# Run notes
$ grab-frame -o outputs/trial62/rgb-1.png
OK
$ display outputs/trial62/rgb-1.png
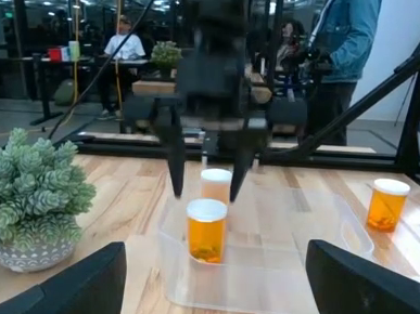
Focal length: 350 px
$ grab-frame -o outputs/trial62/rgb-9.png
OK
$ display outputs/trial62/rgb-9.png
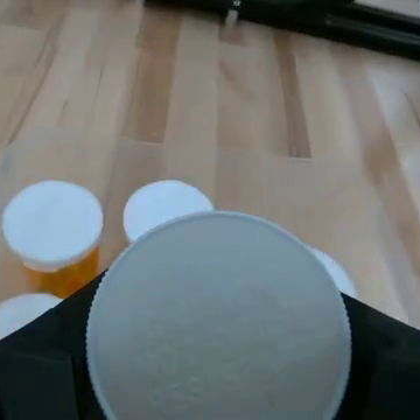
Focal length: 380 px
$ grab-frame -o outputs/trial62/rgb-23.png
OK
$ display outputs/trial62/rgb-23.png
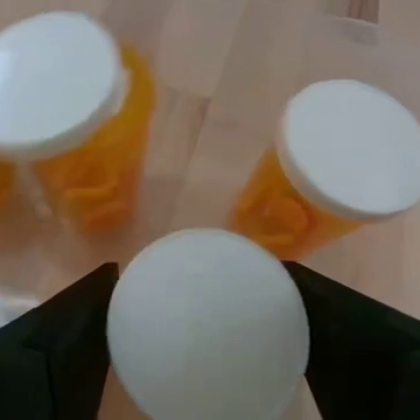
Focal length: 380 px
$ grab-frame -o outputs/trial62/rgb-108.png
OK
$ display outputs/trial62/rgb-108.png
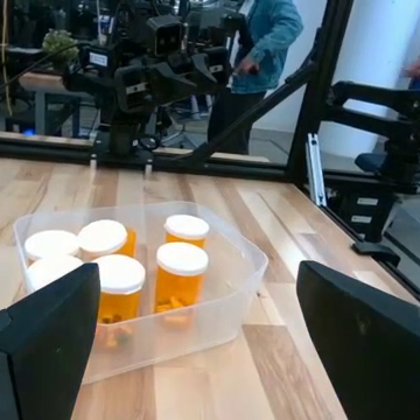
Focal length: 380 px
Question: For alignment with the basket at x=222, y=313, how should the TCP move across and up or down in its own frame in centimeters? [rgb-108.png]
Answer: 3.5 right, 13.6 down

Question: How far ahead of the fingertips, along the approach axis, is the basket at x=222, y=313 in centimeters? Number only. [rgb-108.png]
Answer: 18.0

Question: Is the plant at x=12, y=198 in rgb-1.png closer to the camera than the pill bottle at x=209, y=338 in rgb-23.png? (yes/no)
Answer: No

